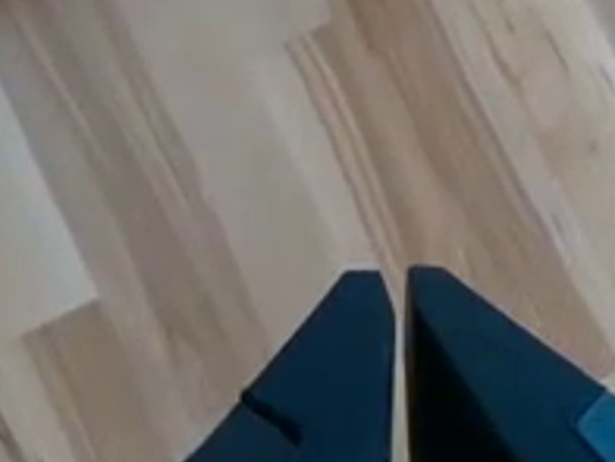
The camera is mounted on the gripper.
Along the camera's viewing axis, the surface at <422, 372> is 0.088 meters out.
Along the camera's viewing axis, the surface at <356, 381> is 0.079 meters out.
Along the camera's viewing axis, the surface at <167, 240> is 0.389 meters out.
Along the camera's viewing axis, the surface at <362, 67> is 0.397 meters out.
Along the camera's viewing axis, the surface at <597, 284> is 0.399 meters out.
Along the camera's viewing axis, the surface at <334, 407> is 0.074 meters out.
